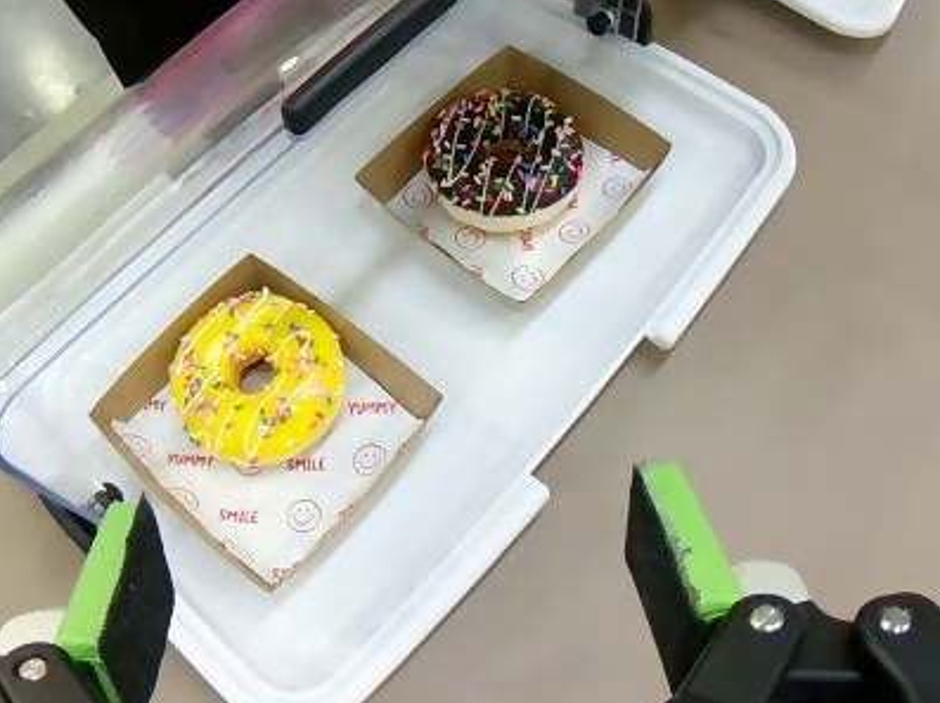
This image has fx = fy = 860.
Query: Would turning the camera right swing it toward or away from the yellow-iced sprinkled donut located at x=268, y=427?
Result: Away from
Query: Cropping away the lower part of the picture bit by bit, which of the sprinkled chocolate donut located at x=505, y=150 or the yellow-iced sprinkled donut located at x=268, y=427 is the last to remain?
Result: The sprinkled chocolate donut
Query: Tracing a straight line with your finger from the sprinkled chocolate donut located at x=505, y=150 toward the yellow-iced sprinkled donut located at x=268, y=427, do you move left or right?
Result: Left
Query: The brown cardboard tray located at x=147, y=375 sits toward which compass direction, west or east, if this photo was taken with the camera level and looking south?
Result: East
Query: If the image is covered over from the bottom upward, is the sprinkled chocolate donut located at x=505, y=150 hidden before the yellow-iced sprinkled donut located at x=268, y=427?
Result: No
